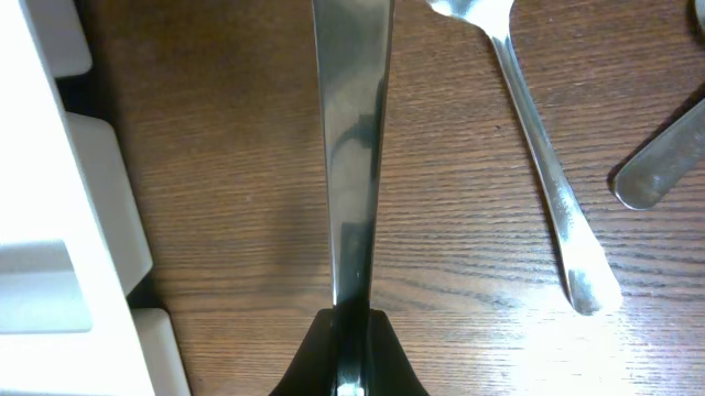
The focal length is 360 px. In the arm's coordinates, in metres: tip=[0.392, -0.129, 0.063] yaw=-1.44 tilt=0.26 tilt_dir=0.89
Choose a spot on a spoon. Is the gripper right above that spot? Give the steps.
Spoon: at (652, 172)
Where the gripper would land: (378, 236)
Error right in the picture ≈ 0.104 m
Error up in the picture ≈ 0.034 m
Picture right, in the arm's axes = (cos(yaw), sin(yaw)) = (cos(-1.44), sin(-1.44)) = (0.130, -0.991)
Picture up, in the arm's axes = (-sin(yaw), cos(yaw)) = (0.991, 0.130)
Move = error right × picture right + error up × picture up = 0.104 × (0.130, -0.991) + 0.034 × (0.991, 0.130) = (0.047, -0.099) m
New position = tip + move = (0.392, -0.129) + (0.047, -0.099) = (0.439, -0.228) m
Length of the move = √(0.047² + (-0.099)²) = 0.110 m
Lined up (within 0.02 m)? 0.110 ≥ 0.02, so no
